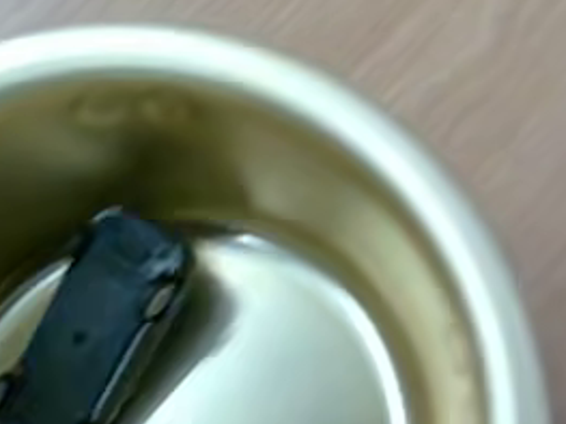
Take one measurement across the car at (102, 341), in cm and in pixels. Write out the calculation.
Real size ≈ 2.8 cm
Edge pixels: (47, 310), (148, 367)
Size in the image = √((148 − 47)² + (367 − 310)²) = 116 px
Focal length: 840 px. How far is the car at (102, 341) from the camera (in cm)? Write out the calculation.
Distance = focal length × real size ÷ size in the image = 840 × 2.8 ÷ 116 = 20.3 cm
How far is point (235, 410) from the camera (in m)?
0.211
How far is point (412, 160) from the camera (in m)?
0.159
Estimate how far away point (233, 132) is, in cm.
17.8
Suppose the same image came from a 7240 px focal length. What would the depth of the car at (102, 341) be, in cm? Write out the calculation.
Distance = focal length × real size ÷ size in the image = 7240 × 2.8 ÷ 116 = 174.8 cm
